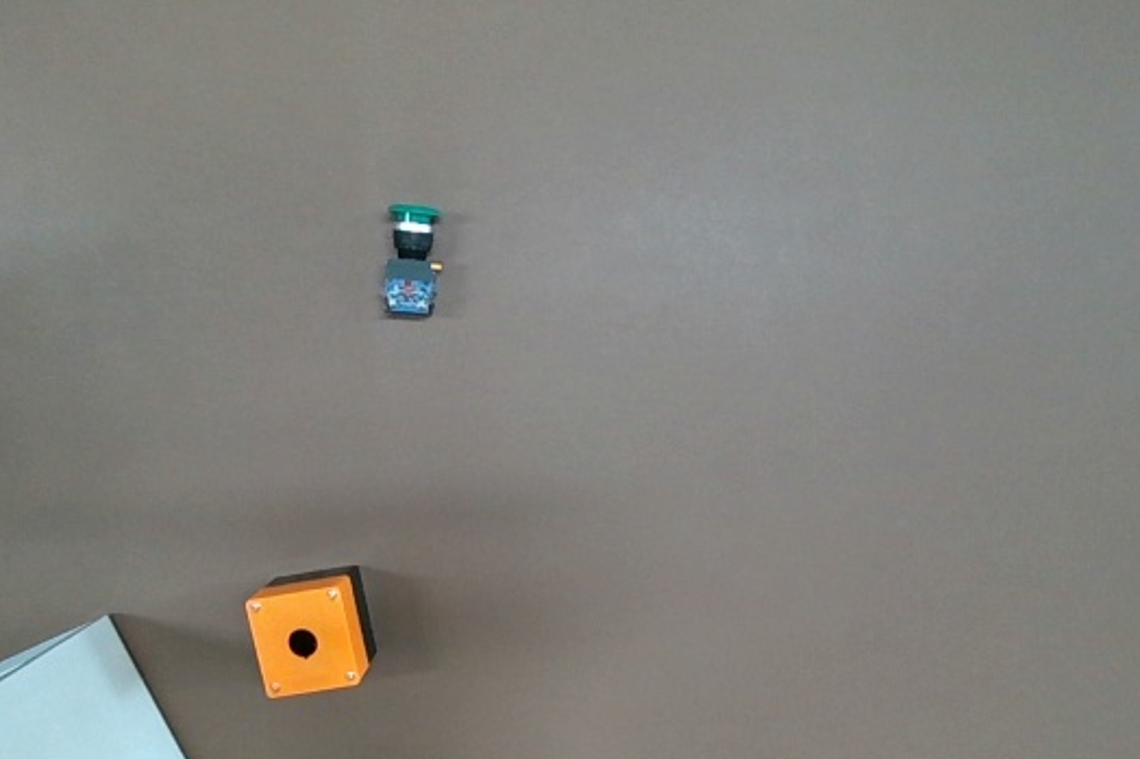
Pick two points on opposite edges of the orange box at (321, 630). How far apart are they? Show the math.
Physical size ≈ 8.4 cm
Opposite edges: (254, 643), (368, 622)
Apparent size = √((368 - 254)² + (643 - 622)²) = 116 px
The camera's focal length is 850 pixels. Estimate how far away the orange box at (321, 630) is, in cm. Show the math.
Depth = focal length × physical size / apparent size = 850 × 8.4 / 116 = 61.6 cm
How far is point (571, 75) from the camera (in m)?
0.615
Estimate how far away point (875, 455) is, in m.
0.660
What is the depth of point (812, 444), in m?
0.659
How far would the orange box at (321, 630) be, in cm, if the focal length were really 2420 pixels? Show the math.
Depth = focal length × physical size / apparent size = 2420 × 8.4 / 116 = 175.2 cm
